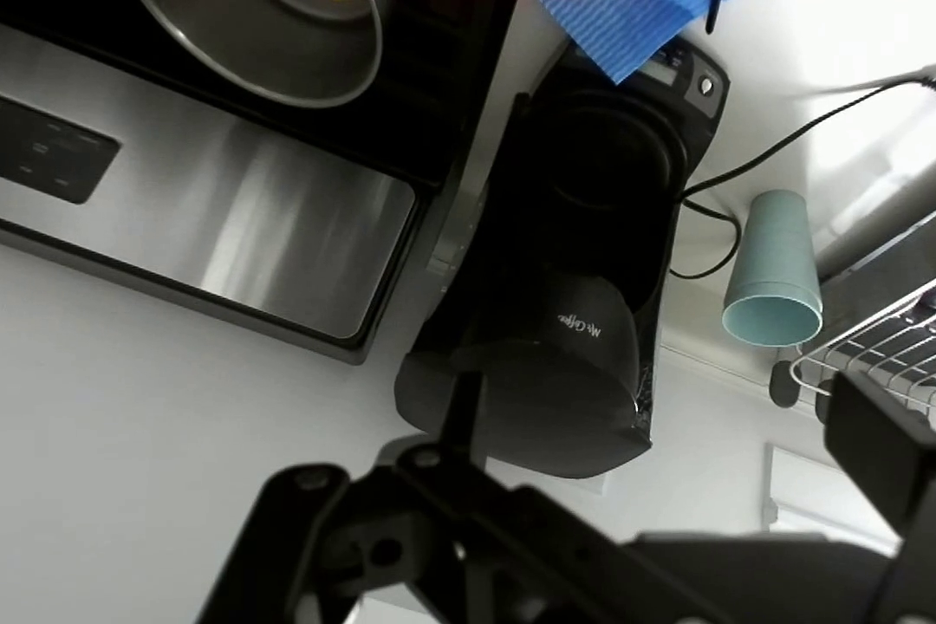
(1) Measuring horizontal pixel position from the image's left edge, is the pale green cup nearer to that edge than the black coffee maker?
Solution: no
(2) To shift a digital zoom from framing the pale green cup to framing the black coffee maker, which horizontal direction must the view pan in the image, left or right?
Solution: left
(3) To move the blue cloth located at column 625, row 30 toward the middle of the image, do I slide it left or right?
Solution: left
